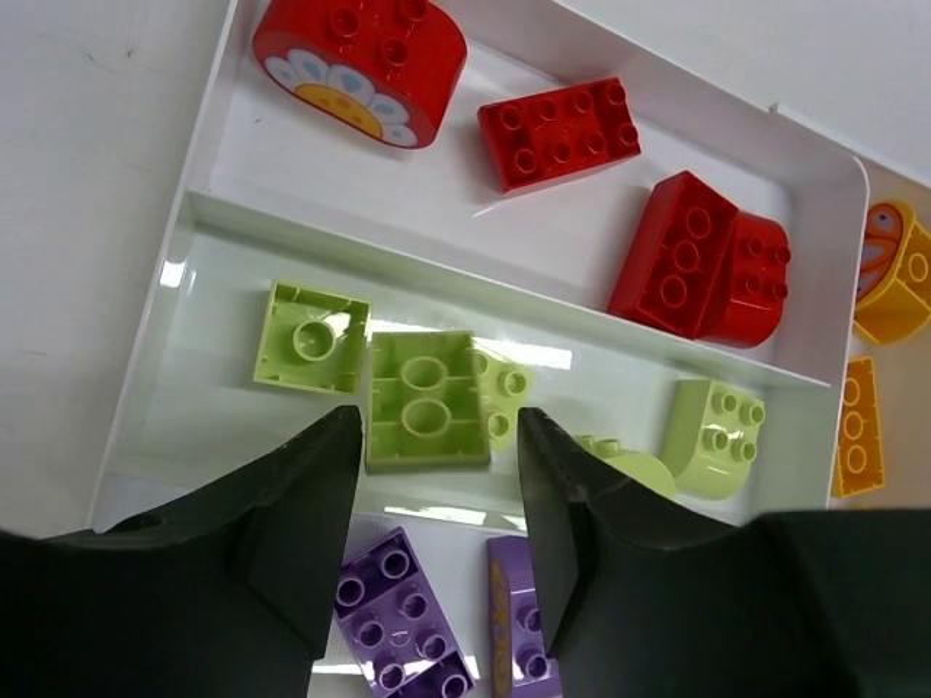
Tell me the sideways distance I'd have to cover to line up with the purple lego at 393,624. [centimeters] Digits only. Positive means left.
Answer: 1.9
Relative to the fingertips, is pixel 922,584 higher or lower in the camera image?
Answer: Lower
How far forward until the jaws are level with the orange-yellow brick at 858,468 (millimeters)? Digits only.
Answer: 44
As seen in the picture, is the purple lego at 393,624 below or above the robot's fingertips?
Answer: Below
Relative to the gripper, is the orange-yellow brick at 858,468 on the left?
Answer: No
